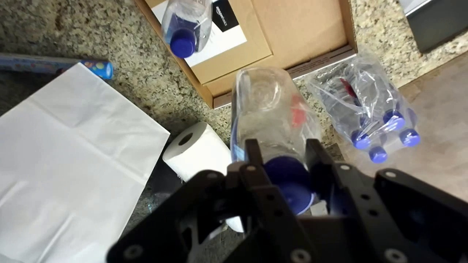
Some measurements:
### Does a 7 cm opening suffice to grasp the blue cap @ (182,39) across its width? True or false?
True

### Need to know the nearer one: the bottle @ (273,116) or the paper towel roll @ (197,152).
The bottle

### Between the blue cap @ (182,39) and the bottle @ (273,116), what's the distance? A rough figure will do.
18 cm

